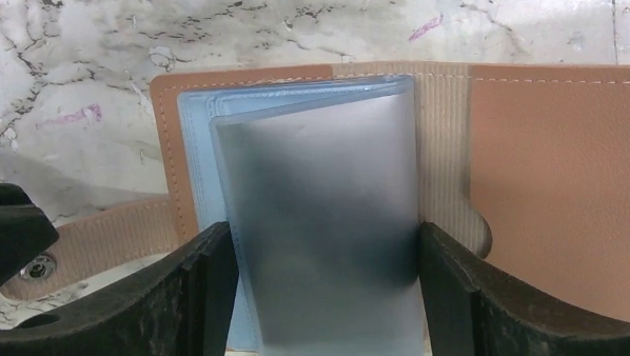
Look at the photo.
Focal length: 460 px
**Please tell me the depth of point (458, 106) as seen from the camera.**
13.3 centimeters

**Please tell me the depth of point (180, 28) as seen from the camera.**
14.3 centimeters

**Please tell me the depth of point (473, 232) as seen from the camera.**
14.5 centimeters

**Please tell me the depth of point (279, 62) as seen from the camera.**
14.1 centimeters

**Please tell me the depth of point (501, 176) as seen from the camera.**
13.3 centimeters

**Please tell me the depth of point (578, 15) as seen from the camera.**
12.0 centimeters

